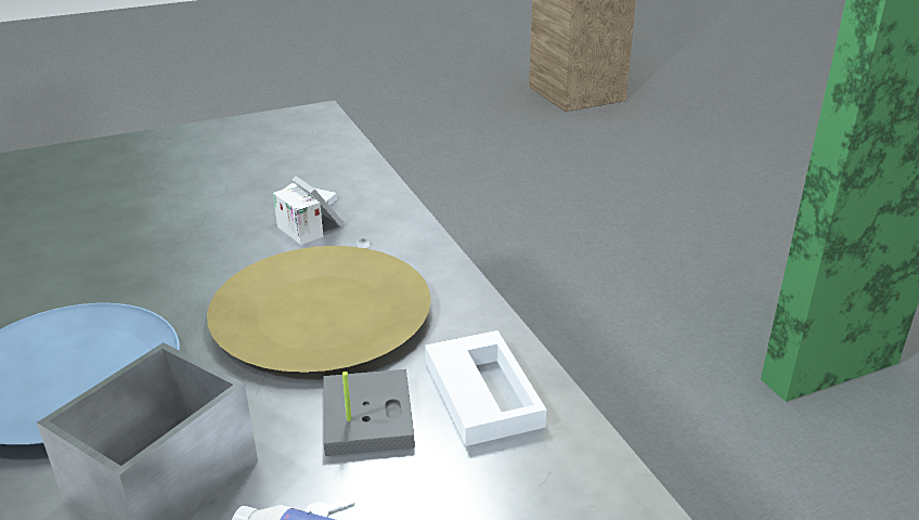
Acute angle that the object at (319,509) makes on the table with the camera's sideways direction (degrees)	21°
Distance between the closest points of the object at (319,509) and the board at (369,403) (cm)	6.0 centimetres
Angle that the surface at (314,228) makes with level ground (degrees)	90°
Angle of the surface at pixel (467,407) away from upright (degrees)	90°
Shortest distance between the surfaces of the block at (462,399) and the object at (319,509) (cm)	12.3 centimetres
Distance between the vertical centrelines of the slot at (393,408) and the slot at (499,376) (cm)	11.5 centimetres
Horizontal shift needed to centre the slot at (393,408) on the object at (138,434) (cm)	22.5 centimetres
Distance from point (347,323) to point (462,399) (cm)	20.8 centimetres
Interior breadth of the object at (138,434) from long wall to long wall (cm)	9.6 centimetres
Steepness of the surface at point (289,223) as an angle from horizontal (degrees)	90°
